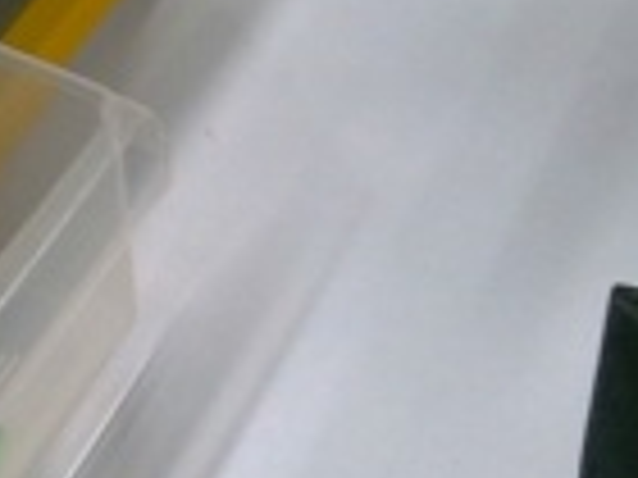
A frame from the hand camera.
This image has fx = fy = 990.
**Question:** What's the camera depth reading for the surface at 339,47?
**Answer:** Around 33.2cm

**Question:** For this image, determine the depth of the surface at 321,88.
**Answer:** Around 32.2cm

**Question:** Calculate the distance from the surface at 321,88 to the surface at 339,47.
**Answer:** Around 1.8cm

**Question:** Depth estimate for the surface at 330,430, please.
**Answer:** Around 25.8cm

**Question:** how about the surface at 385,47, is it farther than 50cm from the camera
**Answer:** No

